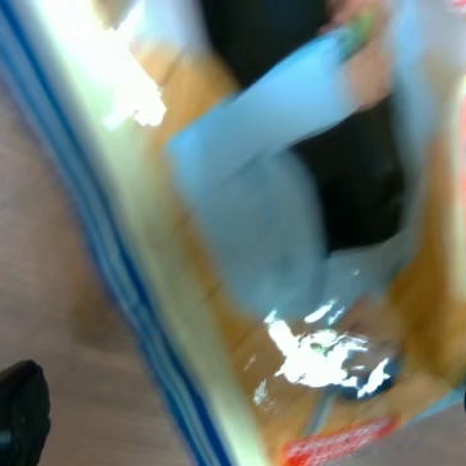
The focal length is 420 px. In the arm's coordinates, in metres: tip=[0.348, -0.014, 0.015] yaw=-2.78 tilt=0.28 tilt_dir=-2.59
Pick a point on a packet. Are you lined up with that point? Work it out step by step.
Packet: at (364, 170)
Spot straight below the gripper: (252, 382)
Error right in the picture ≈ 0.015 m
Error up in the picture ≈ 0.051 m
Picture right, in the arm's axes = (cos(yaw), sin(yaw)) = (cos(-2.78), sin(-2.78)) = (-0.935, -0.354)
Picture up, in the arm's axes = (-sin(yaw), cos(yaw)) = (0.354, -0.935)
Move = error right · picture right + error up · picture up = 0.015 · (-0.935, -0.354) + 0.051 · (0.354, -0.935) = (0.004, -0.053) m
New position = tip + move = (0.348, -0.014) + (0.004, -0.053) = (0.352, -0.067) m
Length of the move = √(0.004² + (-0.053)²) = 0.053 m
Lined up (within 0.02 m)? 0.053 ≥ 0.02, so no
